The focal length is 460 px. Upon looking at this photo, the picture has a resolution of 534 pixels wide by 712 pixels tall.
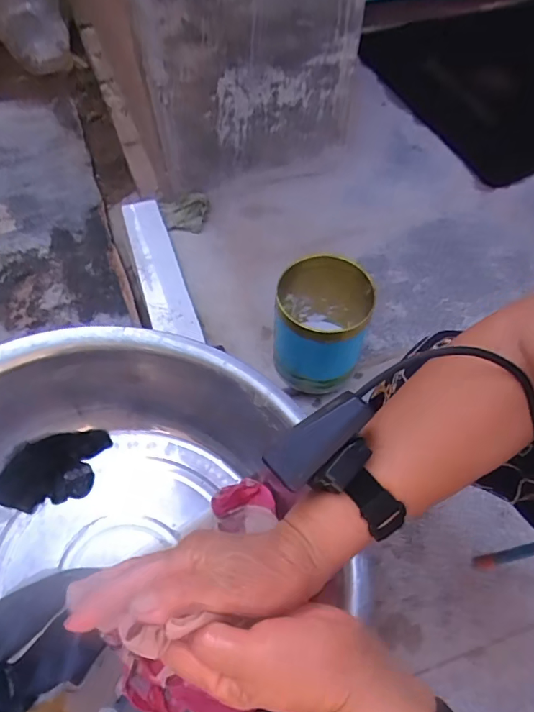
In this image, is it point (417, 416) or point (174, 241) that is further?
point (174, 241)

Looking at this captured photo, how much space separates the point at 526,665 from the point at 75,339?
0.825m

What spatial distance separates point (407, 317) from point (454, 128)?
2.148 ft

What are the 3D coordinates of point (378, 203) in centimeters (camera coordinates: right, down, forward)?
(23.5, -28.6, 107.3)

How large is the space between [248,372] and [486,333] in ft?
1.341

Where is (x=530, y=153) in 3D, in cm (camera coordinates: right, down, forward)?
(72.0, -50.4, 142.6)

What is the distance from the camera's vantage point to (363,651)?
214 mm

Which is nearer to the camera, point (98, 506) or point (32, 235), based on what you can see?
point (98, 506)

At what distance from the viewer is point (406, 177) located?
1102 mm

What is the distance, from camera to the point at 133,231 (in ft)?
3.272

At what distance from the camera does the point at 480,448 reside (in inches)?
11.36

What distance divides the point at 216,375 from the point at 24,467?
0.339 metres

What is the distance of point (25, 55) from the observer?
1443 mm

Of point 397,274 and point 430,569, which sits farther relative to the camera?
point 397,274

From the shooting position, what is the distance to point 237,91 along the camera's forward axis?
943mm

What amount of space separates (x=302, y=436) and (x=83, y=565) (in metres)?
0.555

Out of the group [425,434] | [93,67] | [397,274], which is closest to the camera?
[425,434]

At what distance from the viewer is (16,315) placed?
101.0cm

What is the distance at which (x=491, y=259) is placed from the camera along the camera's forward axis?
1.014 m

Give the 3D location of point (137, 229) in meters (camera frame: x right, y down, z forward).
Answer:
(-0.246, -0.215, 0.995)

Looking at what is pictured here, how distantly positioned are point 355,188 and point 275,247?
8.53 inches

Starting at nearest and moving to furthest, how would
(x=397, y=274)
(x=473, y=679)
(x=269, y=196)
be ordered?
(x=473, y=679) < (x=397, y=274) < (x=269, y=196)

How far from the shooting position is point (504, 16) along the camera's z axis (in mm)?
1345
